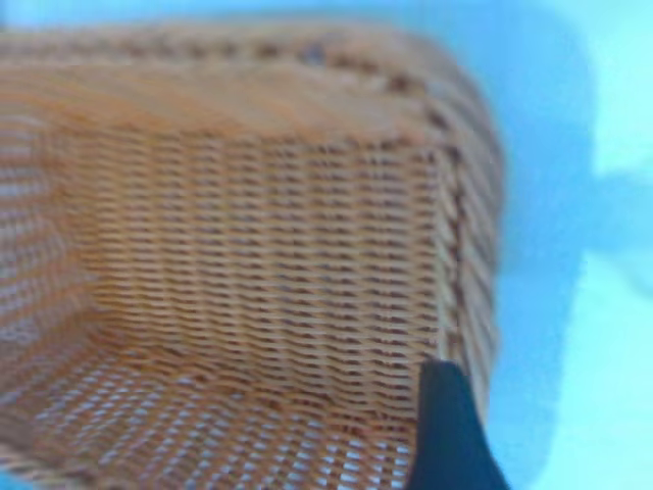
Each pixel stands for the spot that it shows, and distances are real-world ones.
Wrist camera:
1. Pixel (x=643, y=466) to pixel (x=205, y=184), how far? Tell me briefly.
I'd say 8.3 inches.
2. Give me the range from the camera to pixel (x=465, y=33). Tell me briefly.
The camera is 8.6 inches from pixel (x=465, y=33).
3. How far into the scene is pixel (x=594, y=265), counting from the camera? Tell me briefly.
Looks like 8.8 inches.
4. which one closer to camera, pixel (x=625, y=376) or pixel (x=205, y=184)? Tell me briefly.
Pixel (x=625, y=376), it seems.
